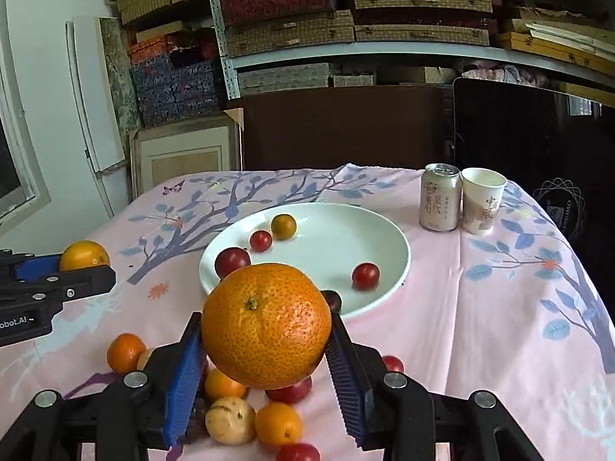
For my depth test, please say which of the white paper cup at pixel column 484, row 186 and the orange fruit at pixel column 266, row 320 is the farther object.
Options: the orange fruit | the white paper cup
the white paper cup
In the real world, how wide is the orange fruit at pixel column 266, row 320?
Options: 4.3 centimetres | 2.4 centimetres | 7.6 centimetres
4.3 centimetres
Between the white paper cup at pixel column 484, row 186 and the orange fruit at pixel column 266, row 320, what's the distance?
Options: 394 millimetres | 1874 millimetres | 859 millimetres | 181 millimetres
394 millimetres
